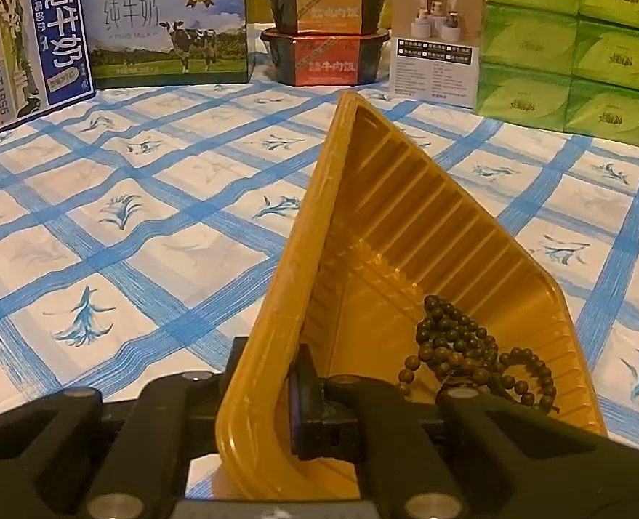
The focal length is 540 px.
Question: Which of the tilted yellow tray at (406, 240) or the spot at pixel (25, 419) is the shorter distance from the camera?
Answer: The spot at pixel (25, 419) is nearer the lens.

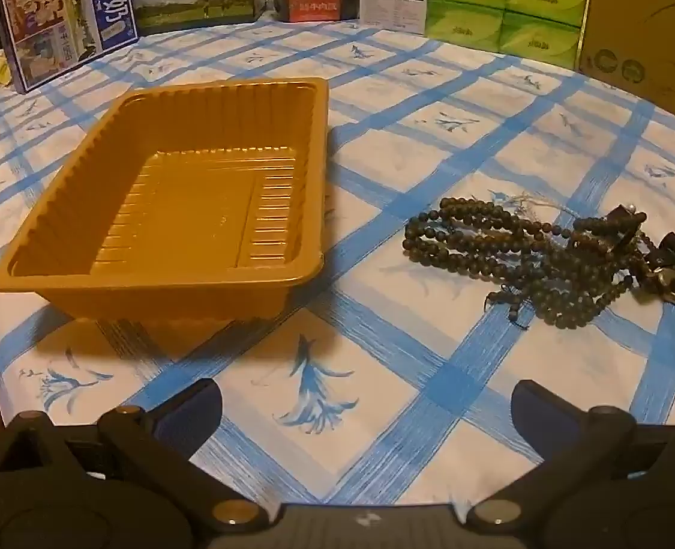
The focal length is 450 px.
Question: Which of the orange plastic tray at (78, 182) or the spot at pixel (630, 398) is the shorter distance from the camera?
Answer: The spot at pixel (630, 398) is nearer the lens.

